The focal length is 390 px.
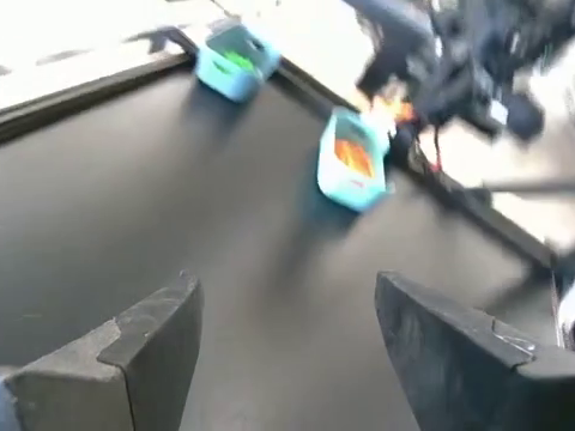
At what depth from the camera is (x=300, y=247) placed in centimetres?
47.1

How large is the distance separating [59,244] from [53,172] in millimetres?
89

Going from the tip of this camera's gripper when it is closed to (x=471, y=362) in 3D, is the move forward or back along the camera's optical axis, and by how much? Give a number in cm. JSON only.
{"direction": "back", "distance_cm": 4.1}

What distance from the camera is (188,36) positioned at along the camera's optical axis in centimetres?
61.4

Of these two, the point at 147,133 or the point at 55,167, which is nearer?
the point at 55,167

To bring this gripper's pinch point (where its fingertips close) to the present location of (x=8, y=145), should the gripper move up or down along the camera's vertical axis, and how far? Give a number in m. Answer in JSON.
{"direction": "up", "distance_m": 0.093}

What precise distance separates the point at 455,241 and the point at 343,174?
0.793 feet

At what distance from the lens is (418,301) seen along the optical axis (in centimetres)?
8.6

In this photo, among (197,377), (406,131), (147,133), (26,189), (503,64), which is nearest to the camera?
(197,377)

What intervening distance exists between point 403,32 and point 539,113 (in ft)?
2.06

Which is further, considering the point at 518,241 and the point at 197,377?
the point at 518,241

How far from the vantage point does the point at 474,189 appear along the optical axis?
2.270ft

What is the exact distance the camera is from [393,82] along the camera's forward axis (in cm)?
99.4

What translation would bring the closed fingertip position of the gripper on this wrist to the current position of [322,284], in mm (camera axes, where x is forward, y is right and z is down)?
(339, 38, 59)

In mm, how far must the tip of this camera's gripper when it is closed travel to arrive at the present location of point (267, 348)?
277

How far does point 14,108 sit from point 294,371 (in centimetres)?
39.8

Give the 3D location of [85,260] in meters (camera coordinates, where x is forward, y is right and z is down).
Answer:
(0.337, -0.184, 0.041)

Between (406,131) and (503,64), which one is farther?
(406,131)

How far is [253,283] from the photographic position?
406 millimetres

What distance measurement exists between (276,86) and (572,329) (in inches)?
24.08

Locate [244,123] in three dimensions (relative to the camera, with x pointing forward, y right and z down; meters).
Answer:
(0.584, -0.065, -0.138)

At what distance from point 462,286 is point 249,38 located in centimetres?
53.4

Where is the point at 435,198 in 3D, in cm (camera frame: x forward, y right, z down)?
(69.3, 25.4, -3.0)

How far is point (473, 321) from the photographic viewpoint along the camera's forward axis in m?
0.08

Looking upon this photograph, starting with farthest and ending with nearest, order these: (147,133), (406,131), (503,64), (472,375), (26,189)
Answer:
(406,131) → (147,133) → (503,64) → (26,189) → (472,375)

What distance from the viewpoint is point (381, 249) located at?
0.54 meters

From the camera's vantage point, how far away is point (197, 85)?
0.59 m
